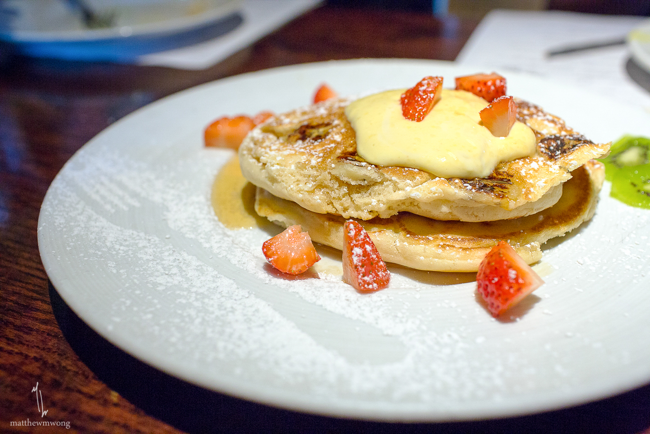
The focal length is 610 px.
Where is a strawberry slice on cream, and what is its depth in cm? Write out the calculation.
Location: (483, 85)
Endpoints: (456, 82), (505, 88)
Size in the image = √((505 - 456)² + (88 - 82)²) = 49 px
Actual size ≈ 1.9 cm
Depth = focal length × actual size / size in the image = 610 × 1.9 / 49 = 23.7 cm
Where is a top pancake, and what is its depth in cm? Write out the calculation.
Location: (385, 192)
Endpoints: (242, 163), (601, 155)
Size in the image = √((601 - 242)² + (163 - 155)²) = 359 px
Actual size ≈ 12.4 cm
Depth = focal length × actual size / size in the image = 610 × 12.4 / 359 = 21.1 cm
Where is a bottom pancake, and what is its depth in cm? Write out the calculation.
Location: (450, 235)
Endpoints: (260, 214), (593, 214)
Size in the image = 593 - 260 = 333 px
Actual size ≈ 11.3 cm
Depth = focal length × actual size / size in the image = 610 × 11.3 / 333 = 20.7 cm
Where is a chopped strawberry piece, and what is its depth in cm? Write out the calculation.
Location: (505, 278)
Endpoints: (502, 313), (507, 243)
Size in the image = √((507 - 502)² + (313 - 243)²) = 70 px
Actual size ≈ 2.0 cm
Depth = focal length × actual size / size in the image = 610 × 2.0 / 70 = 17.4 cm
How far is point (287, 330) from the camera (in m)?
0.163
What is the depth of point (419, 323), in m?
0.168
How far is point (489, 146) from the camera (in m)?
0.205
